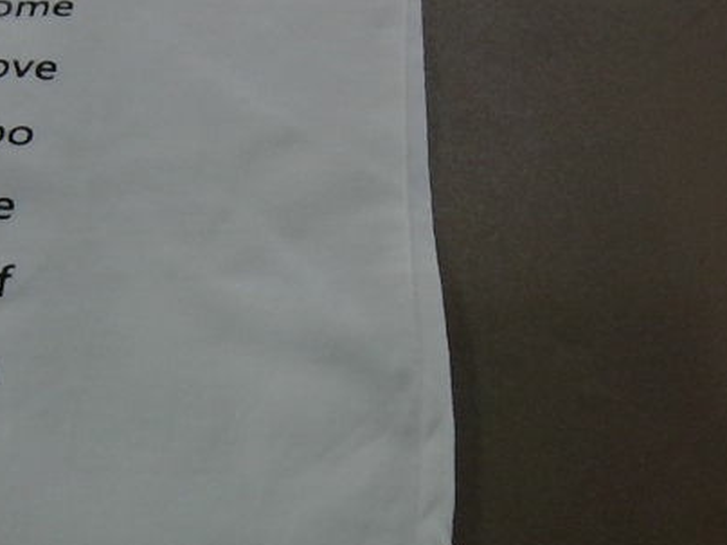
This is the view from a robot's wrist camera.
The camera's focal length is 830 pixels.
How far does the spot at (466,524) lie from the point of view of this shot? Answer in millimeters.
It's 181 mm away.
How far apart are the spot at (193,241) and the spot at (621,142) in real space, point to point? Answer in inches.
Roughly 4.6 in.
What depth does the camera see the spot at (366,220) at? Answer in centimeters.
The depth is 21.4 cm.
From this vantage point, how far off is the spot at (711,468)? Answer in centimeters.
About 19.0 cm from the camera.
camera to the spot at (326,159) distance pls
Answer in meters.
About 0.222 m.
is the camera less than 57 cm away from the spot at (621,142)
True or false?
True
